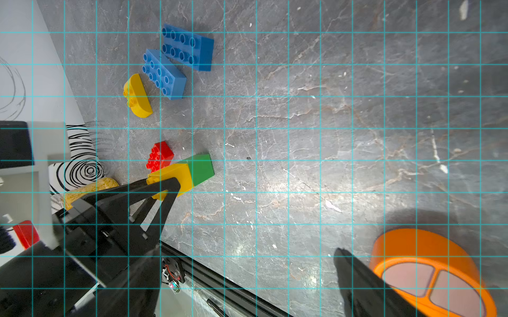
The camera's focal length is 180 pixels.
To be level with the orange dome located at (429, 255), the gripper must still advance 2.1 cm.
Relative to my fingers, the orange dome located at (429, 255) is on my right.
